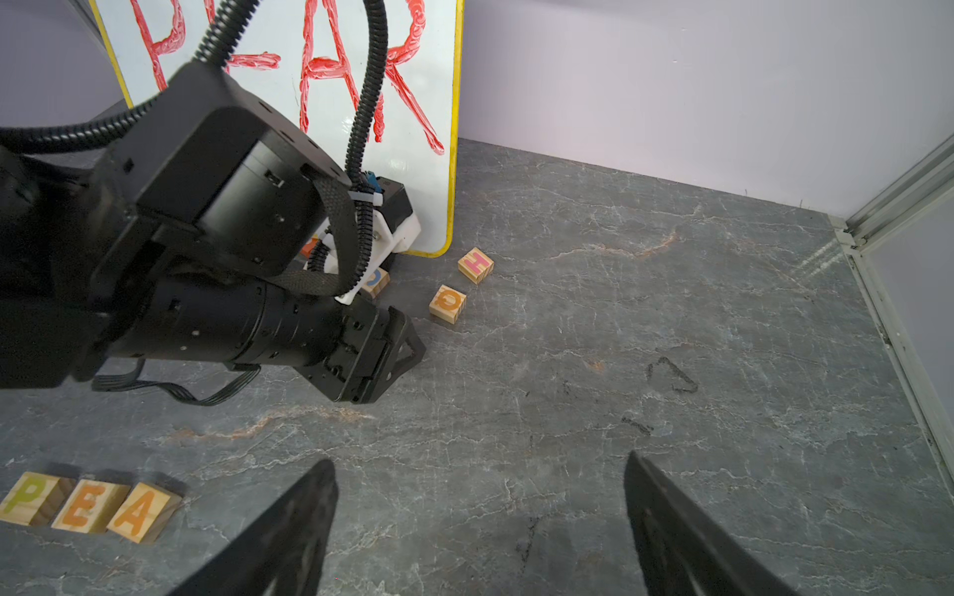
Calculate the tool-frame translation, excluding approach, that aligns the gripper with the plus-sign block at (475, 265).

Move 0.7 centimetres to the left and 5.9 centimetres down.

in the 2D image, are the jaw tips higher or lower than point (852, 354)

The jaw tips are lower in the 2D image.

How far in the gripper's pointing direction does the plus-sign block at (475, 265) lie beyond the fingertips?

Around 29.3 centimetres to go.

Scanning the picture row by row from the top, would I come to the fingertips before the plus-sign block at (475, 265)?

No.

